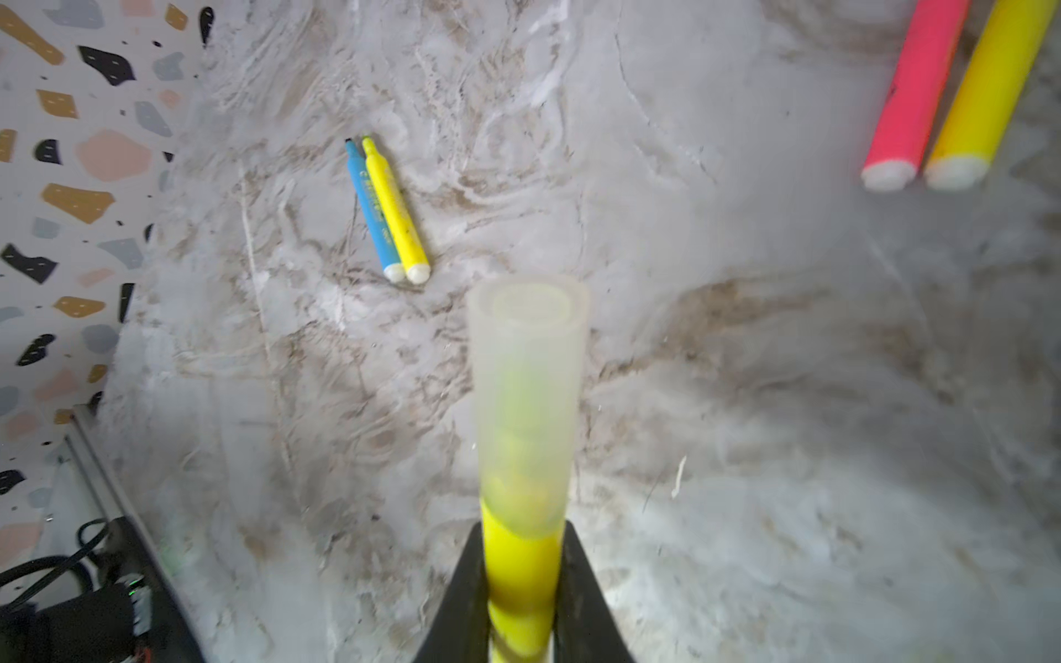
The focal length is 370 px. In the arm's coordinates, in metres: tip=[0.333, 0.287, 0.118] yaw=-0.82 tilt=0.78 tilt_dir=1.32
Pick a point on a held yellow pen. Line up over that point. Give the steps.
Held yellow pen: at (520, 597)
Spot straight below the gripper: (613, 471)
Gap right in the image ≈ 0.013 m (as if seen from straight overhead; perspective puts the point's pixel left of the landing spot)
Gap up in the image ≈ -0.001 m
Image right, in the arm's axes = (cos(yaw), sin(yaw)) = (cos(-0.82), sin(-0.82)) = (0.682, -0.731)
Image up, in the arm's axes = (-sin(yaw), cos(yaw)) = (0.731, 0.682)
Move = gap right × image right + gap up × image up = 0.013 × (0.682, -0.731) + (-0.001) × (0.731, 0.682) = (0.008, -0.010) m
Goal = tip + move = (0.333, 0.287) + (0.008, -0.010) = (0.341, 0.277) m
Length of the move = √(0.008² + (-0.010)²) = 0.013 m
Lined up before the move (within 0.02 m)? 0.013 < 0.02, so yes
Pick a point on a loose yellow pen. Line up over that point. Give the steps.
Loose yellow pen: at (395, 211)
Spot straight below the gripper: (613, 471)
Gap right in the image ≈ -0.134 m
Gap up in the image ≈ 0.147 m
Image right, in the arm's axes = (cos(yaw), sin(yaw)) = (cos(-0.82), sin(-0.82)) = (0.682, -0.731)
Image up, in the arm's axes = (-sin(yaw), cos(yaw)) = (0.731, 0.682)
Move = gap right × image right + gap up × image up = -0.134 × (0.682, -0.731) + 0.147 × (0.731, 0.682) = (0.016, 0.198) m
Goal = tip + move = (0.333, 0.287) + (0.016, 0.198) = (0.349, 0.485) m
Length of the move = √(0.016² + 0.198²) = 0.199 m
Lined up before the move (within 0.02 m)? 0.199 ≥ 0.02, so no
